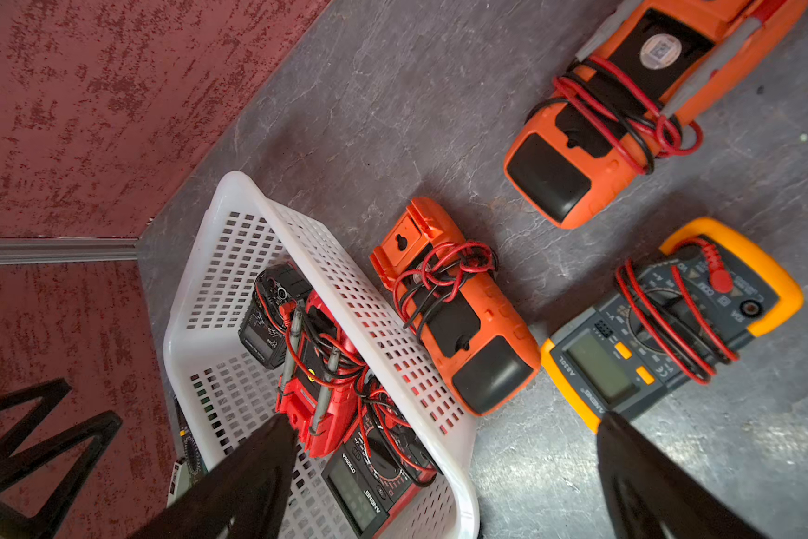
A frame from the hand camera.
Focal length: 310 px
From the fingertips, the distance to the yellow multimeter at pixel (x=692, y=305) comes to 165 mm.
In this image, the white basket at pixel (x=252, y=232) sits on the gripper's left.
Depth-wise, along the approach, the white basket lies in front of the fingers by 253 mm.
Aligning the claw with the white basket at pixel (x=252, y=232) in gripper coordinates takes 210 mm left and 45 mm down.
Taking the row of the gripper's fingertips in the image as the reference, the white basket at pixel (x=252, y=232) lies above it.
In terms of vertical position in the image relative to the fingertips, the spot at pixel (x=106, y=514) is further down.
